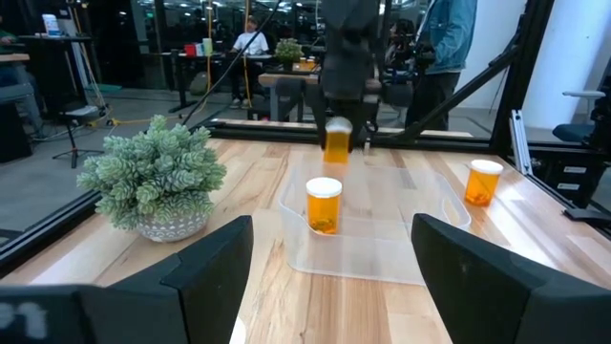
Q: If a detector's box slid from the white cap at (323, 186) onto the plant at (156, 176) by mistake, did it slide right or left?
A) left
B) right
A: A)
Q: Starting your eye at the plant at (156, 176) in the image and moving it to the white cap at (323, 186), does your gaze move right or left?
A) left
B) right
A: B)
